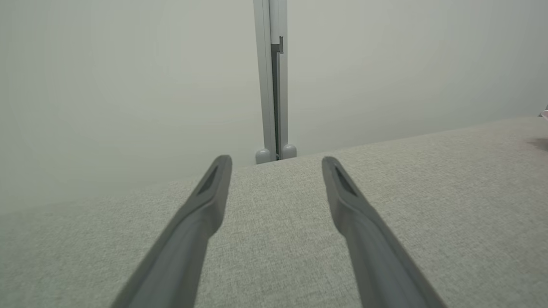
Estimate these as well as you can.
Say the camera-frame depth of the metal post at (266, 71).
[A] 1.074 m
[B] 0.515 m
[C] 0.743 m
[B]
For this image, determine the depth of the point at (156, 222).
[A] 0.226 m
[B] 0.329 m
[A]
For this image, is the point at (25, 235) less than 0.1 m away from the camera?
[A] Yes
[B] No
[B]
